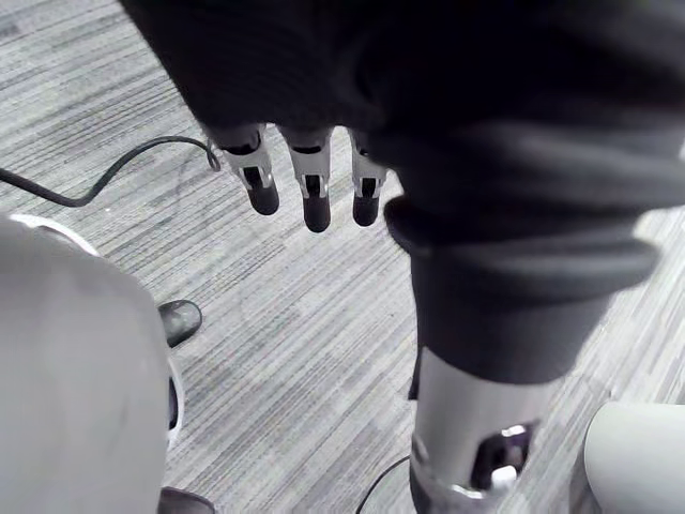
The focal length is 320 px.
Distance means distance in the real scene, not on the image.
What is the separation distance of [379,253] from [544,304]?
25.22 inches

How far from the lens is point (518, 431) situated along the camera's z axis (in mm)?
88

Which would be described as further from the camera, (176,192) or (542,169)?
(176,192)

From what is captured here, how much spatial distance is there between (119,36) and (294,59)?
2.257 ft

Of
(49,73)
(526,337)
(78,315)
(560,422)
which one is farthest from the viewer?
(560,422)

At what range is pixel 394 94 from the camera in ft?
0.27

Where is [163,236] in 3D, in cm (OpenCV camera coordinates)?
(-32.7, -5.5, 56.2)

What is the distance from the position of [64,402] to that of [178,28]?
0.513ft

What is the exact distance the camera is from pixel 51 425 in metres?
0.14

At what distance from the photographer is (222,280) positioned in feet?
1.93

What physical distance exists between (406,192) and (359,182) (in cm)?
8.3

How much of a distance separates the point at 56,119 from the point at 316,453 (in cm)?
71.8

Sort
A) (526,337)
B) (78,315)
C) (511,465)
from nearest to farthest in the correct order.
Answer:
(526,337), (511,465), (78,315)

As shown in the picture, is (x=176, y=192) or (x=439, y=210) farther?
(x=176, y=192)

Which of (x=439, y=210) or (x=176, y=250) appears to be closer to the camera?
(x=439, y=210)

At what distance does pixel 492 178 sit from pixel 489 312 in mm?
32

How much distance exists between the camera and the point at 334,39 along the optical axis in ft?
0.26

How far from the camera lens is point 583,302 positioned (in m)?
0.09

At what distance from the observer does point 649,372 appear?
3.491 feet

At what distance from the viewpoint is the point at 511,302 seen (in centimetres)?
7.1

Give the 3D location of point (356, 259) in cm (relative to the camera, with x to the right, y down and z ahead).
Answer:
(0.8, -1.8, 69.1)

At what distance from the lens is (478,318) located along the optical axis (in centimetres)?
7.3

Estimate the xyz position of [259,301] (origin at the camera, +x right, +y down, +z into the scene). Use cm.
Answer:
(-17.5, 6.2, 61.0)
